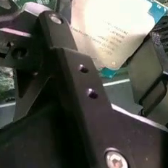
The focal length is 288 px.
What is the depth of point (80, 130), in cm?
6.9
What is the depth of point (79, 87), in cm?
8.1
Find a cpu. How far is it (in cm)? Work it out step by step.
Location: (117, 19)
Endpoints: (71, 0), (141, 42)
Apparent size = sqrt((141 - 71)^2 + (42 - 0)^2) = 82 px
Physical size ≈ 4.4 cm
Distance = focal length * physical size / apparent size = 288 * 4.4 / 82 = 15.5 cm
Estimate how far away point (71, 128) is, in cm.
7.3
